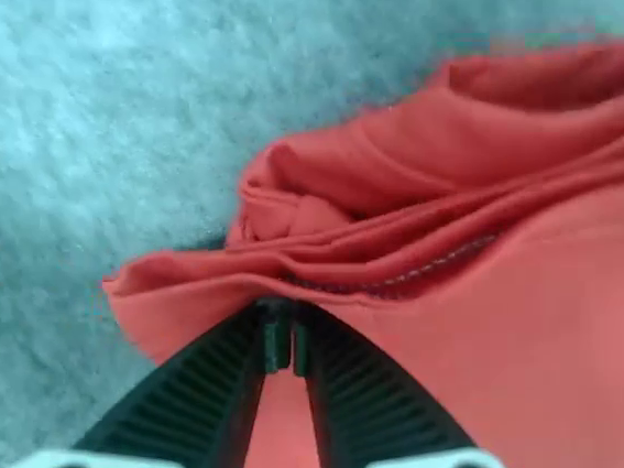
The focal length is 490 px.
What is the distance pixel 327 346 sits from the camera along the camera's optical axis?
0.112 meters

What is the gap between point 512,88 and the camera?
108 mm

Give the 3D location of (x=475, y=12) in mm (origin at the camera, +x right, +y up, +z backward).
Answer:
(37, 50, -110)

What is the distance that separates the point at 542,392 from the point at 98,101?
149 mm

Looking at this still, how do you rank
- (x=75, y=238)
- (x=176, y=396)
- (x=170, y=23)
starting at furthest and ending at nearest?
(x=75, y=238)
(x=170, y=23)
(x=176, y=396)

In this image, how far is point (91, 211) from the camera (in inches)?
5.35

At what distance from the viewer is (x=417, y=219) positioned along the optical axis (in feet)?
0.393

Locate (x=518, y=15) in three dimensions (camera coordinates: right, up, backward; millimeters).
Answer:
(46, 49, -110)

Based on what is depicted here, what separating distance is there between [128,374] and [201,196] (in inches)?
2.74

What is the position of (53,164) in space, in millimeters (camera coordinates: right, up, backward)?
(-66, 18, -129)

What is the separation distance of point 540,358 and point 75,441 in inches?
6.18

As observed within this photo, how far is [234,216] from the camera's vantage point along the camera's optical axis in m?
0.130

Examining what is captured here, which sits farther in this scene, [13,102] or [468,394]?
[468,394]

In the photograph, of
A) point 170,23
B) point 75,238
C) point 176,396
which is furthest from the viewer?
point 75,238

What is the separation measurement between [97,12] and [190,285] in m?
0.069

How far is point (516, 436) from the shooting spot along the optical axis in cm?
16.0

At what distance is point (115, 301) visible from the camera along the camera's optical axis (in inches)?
5.52

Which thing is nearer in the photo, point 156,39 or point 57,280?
point 156,39

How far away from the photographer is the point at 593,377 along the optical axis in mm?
147

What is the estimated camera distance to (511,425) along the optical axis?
6.21 inches

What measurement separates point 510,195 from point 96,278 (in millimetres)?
115

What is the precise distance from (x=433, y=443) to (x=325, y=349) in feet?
0.112

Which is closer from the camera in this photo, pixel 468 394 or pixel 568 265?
pixel 568 265
